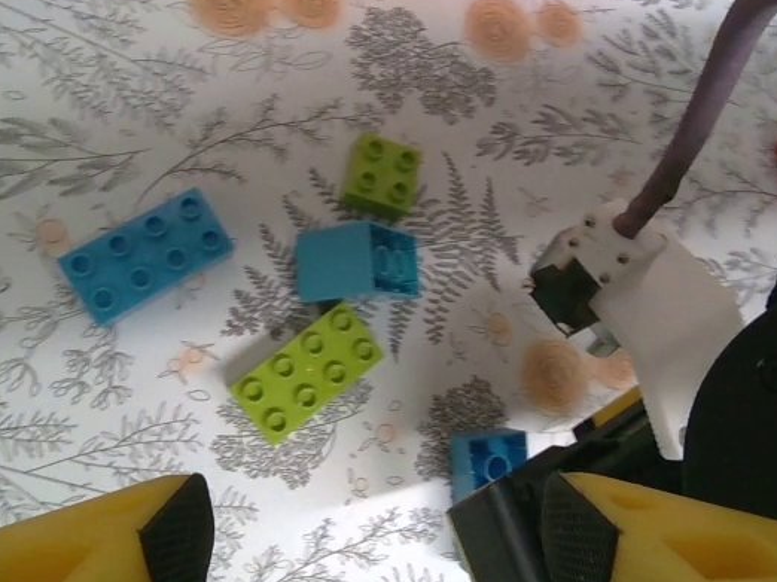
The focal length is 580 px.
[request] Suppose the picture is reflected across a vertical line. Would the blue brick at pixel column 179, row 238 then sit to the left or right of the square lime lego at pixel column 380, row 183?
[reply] Right.
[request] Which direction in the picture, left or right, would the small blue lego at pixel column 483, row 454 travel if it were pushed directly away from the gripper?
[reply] Right.
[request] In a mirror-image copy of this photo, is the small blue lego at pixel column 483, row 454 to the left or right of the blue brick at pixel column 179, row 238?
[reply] Left.
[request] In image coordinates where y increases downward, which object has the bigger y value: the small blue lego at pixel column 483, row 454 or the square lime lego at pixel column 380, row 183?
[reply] The small blue lego.
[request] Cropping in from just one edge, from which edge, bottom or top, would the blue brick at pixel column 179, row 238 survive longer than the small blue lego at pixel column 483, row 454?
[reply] Bottom.
